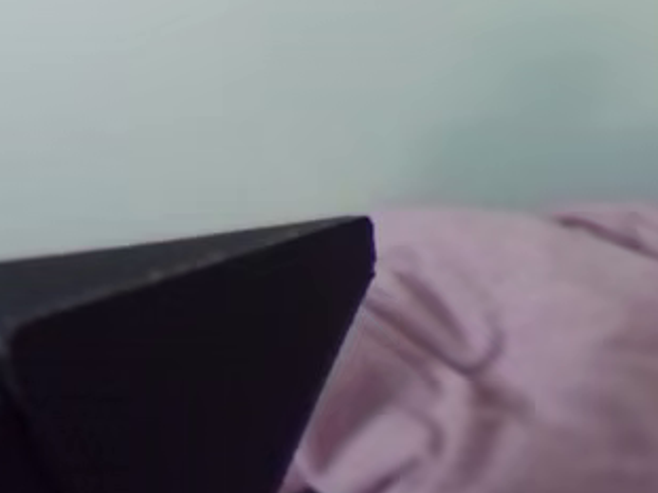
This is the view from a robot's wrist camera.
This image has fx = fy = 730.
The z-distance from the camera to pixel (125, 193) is fifty centimetres.
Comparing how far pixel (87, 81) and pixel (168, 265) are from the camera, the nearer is pixel (168, 265).
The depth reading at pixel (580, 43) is thirty-nine centimetres.
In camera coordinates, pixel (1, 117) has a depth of forty-seven centimetres.
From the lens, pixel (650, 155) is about forty-three centimetres away.
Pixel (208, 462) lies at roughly eight centimetres from the camera.
